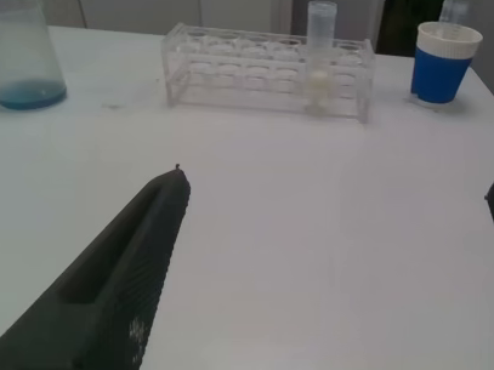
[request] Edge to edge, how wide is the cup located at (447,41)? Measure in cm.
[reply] 6.1cm
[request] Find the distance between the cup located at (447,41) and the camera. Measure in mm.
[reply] 454mm
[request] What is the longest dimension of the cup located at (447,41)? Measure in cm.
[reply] 9.7cm
